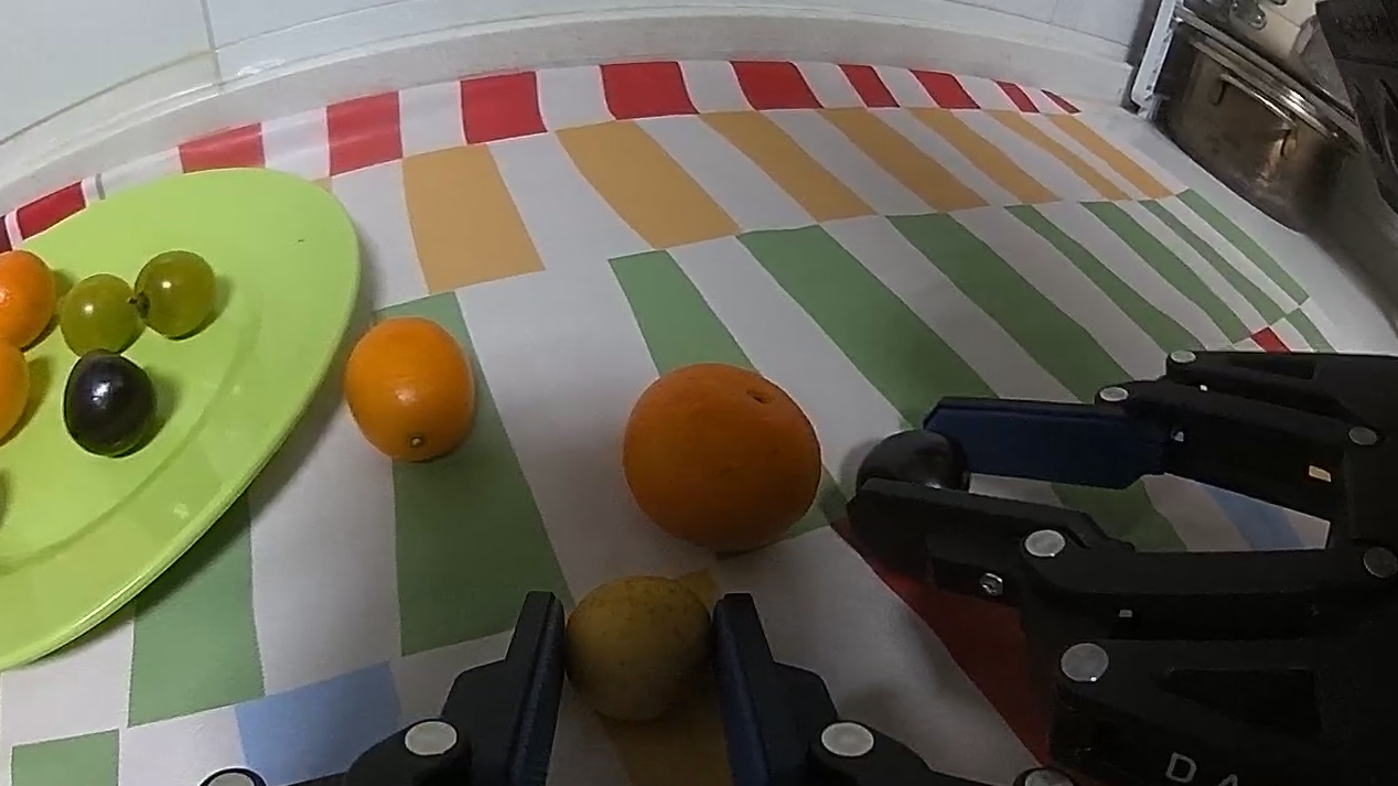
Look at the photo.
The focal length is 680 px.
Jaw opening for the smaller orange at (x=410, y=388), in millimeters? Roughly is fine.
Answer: 30
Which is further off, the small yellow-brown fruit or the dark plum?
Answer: dark plum
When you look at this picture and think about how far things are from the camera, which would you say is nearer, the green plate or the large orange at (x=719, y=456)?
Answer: large orange
